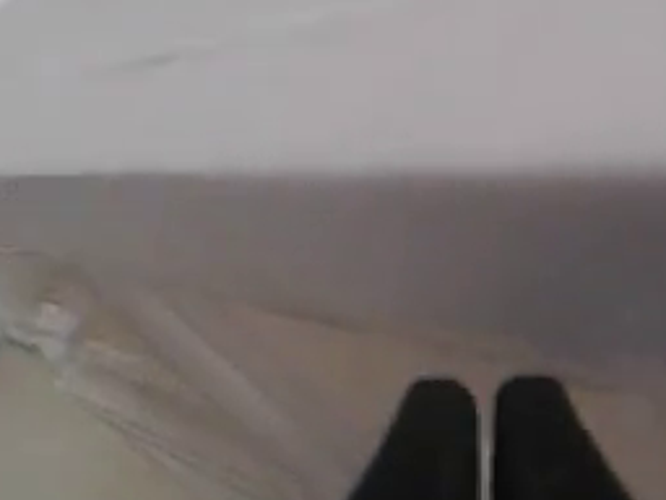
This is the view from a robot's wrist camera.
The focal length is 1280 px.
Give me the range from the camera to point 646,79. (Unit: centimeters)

~7.8 cm

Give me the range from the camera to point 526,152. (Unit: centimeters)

~8.2 cm

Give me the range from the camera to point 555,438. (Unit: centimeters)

~10.2 cm

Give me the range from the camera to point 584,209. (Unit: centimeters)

~8.0 cm

